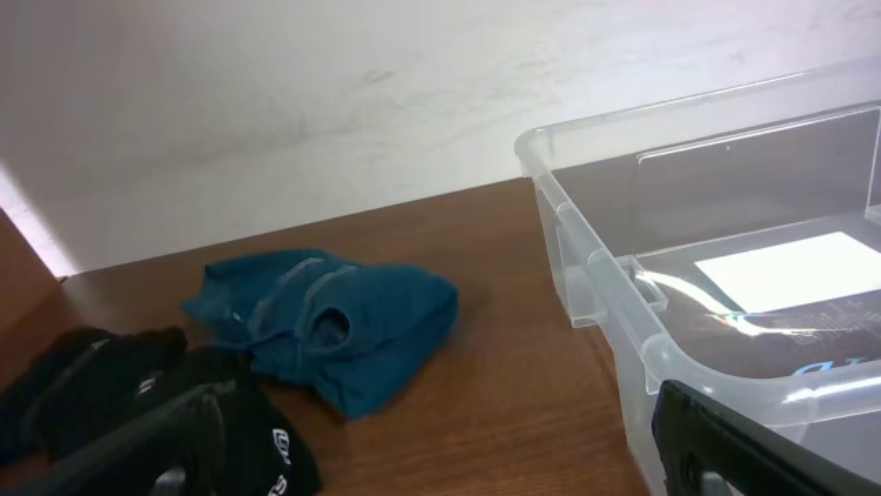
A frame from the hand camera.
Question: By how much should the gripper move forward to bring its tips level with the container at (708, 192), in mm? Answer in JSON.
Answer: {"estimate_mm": 296}

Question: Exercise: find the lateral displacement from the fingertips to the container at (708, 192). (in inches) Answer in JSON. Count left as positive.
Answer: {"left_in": -9.0}

